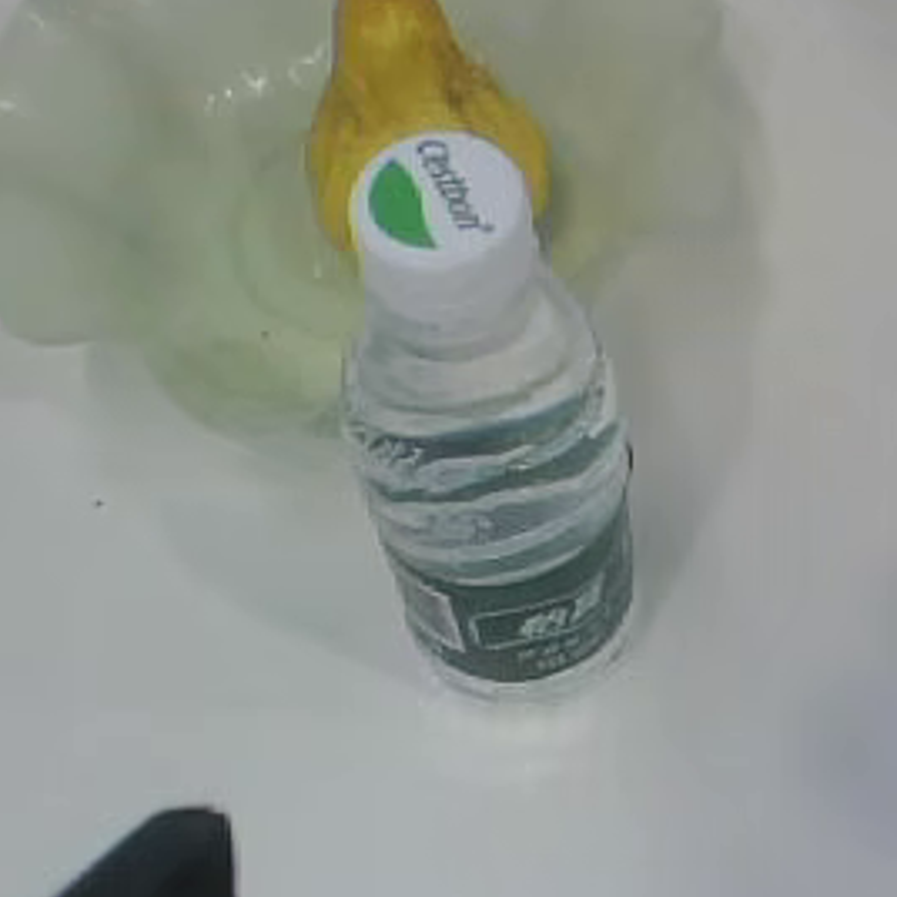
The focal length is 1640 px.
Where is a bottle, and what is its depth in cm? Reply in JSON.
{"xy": [480, 403], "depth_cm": 31.5}
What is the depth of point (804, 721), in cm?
42.4
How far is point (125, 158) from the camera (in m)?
0.50
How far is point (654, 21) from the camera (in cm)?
49.0
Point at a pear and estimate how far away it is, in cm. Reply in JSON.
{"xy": [406, 78], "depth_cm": 44.2}
